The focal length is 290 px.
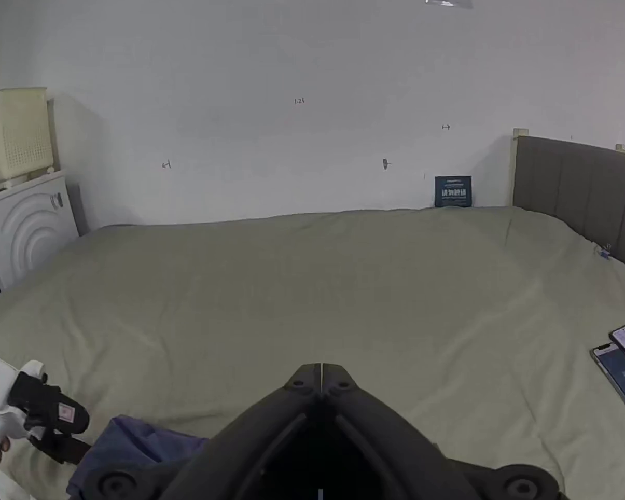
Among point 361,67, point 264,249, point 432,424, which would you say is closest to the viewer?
point 432,424

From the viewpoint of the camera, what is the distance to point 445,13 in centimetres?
87.6

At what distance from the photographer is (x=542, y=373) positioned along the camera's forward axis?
32.6 cm

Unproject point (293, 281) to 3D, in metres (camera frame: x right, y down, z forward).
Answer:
(-0.042, 0.072, 0.665)

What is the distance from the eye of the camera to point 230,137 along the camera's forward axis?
45.42 inches

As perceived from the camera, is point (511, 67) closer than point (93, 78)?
Yes

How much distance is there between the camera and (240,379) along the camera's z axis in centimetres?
40.0

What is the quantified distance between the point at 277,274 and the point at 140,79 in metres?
1.157

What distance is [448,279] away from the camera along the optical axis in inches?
23.64

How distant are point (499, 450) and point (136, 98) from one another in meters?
1.640

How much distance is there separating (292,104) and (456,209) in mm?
789

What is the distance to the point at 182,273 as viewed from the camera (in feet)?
2.426

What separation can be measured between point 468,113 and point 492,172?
288 millimetres

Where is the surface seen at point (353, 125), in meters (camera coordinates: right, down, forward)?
(0.162, -0.500, 1.105)

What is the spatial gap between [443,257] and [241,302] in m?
0.499

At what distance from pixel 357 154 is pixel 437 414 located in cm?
102.8

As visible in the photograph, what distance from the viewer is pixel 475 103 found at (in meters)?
1.018

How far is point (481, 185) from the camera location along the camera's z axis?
1.151 m

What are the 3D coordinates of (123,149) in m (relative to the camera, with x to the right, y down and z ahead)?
(-0.927, -0.477, 1.195)

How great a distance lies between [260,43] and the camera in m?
0.996

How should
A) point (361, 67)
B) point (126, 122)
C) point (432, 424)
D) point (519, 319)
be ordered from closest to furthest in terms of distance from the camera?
point (432, 424) → point (519, 319) → point (361, 67) → point (126, 122)

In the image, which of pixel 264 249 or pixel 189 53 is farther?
pixel 189 53

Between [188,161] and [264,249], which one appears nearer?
[264,249]
